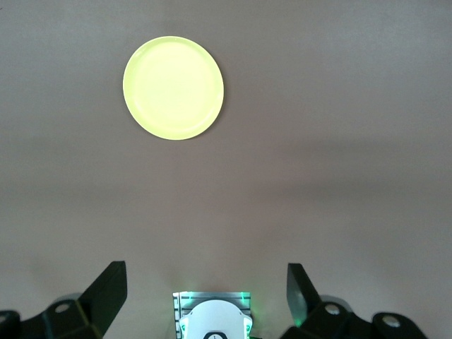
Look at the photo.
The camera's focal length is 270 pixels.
- how far forward must the claw go to be level with the yellow plate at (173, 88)
(in centimeters) Number only.
= 37.2
- wrist cam says up or down from the gripper's centerline for the yellow plate?
= up
- sideways move needed to align with the yellow plate? (in centimeters)
= left: 8.8
